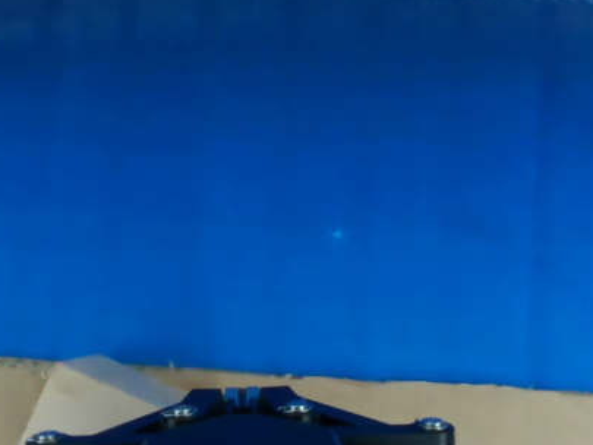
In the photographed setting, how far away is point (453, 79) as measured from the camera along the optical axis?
31.8 centimetres

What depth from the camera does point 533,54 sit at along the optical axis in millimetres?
320

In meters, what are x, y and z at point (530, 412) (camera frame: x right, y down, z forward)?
(0.103, 0.084, 0.301)

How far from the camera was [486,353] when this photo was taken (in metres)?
0.305

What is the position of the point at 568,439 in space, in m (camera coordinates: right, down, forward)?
(0.119, 0.095, 0.300)

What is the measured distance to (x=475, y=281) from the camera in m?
0.309

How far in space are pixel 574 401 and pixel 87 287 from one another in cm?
22.5

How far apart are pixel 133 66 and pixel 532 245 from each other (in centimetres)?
20.3

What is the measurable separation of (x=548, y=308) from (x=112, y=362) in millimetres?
197

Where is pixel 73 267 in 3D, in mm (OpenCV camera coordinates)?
(-104, 21, 304)

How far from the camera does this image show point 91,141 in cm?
31.0

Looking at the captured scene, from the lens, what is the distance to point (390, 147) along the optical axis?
31.4 cm

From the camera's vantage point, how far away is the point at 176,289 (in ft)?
0.998

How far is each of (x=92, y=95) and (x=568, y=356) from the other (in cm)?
25.0

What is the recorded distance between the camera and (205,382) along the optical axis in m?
0.299

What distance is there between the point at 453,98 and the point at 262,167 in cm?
9.4

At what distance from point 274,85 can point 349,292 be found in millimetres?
103

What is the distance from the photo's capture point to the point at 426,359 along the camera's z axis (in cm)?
30.4
